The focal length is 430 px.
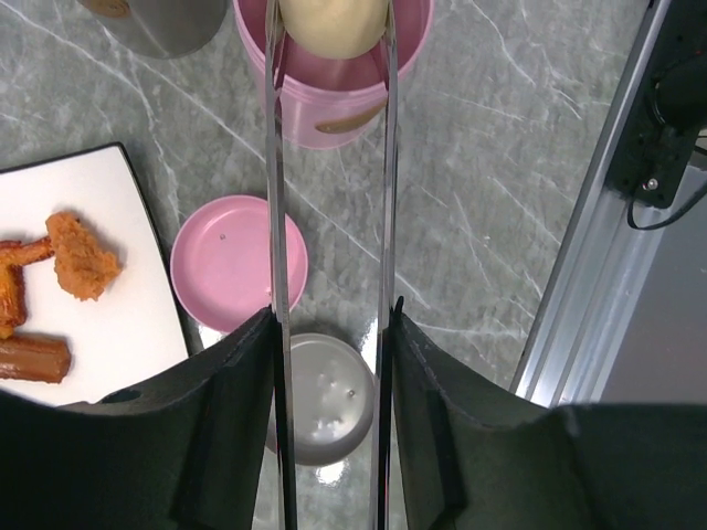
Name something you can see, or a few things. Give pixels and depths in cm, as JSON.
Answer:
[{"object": "pink lunch box cup", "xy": [344, 105], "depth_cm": 23.8}]

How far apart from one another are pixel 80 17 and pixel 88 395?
1.008 ft

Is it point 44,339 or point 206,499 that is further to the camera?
point 44,339

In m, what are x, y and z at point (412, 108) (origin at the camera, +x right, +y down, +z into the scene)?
(0.054, -0.141, 0.382)

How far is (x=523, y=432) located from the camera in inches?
1.62

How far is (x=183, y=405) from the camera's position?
0.068 meters

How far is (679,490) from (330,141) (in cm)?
33.5

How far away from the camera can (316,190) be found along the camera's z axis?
0.378 m

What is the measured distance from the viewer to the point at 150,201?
36.1 centimetres

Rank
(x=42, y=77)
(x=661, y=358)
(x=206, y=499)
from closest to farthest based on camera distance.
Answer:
(x=206, y=499), (x=42, y=77), (x=661, y=358)

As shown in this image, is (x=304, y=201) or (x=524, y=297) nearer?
(x=304, y=201)

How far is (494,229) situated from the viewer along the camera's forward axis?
0.401m

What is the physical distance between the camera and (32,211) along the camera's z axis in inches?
13.34

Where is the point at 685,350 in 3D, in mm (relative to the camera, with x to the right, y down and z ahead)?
(342, 85, 438)

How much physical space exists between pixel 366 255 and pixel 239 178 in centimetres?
12.9

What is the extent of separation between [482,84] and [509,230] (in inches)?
5.30

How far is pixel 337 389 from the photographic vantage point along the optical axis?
0.383 metres

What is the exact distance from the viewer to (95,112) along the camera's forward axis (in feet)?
1.147
